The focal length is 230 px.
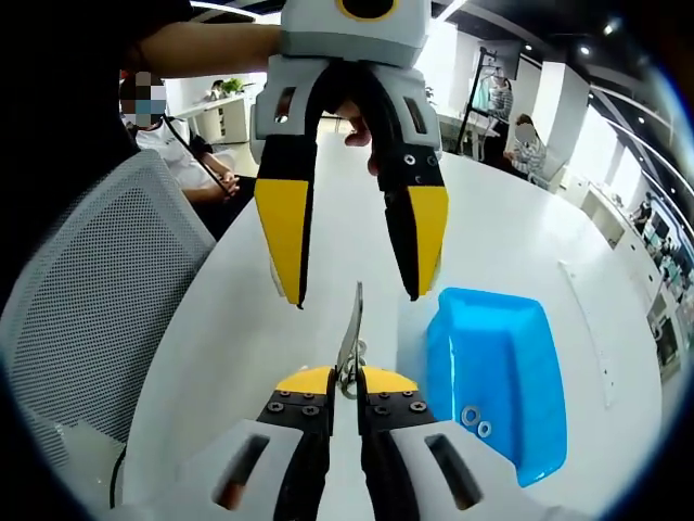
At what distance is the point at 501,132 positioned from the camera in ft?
5.08

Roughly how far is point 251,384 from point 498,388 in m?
0.22

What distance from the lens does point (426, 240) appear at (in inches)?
3.58

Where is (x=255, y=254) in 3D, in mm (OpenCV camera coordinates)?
(-109, -13, 253)

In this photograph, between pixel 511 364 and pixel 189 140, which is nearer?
pixel 511 364

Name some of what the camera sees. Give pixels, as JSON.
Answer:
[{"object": "tweezers", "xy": [349, 327]}]

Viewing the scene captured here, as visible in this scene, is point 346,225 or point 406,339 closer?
point 406,339

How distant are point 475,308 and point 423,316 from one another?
54 millimetres

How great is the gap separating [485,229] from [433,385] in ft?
0.95

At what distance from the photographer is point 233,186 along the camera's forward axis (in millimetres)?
713

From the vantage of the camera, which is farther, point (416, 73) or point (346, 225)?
point (346, 225)

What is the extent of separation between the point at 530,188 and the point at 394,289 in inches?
28.22

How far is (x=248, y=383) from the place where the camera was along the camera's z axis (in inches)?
6.12

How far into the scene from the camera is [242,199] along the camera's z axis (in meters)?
0.74

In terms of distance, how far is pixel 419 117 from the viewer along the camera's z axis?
0.307 ft

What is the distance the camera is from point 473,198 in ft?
1.35

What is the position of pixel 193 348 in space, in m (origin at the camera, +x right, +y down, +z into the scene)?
(-0.143, 0.077, 0.166)

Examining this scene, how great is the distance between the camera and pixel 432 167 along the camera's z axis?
93mm
